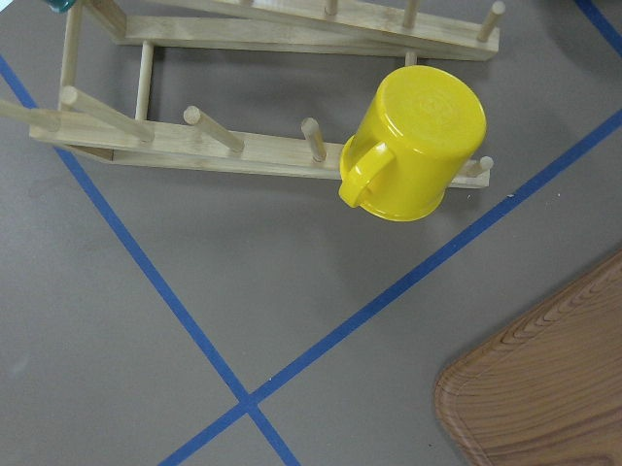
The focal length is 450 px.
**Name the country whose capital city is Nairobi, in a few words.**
Kenya

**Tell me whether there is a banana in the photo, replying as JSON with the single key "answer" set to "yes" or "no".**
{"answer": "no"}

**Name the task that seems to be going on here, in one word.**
Racking

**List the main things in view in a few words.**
Yellow mug, wooden peg rack, wood-grain tray, blue tape lines

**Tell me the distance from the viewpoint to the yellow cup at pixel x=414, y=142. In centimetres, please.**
24.1

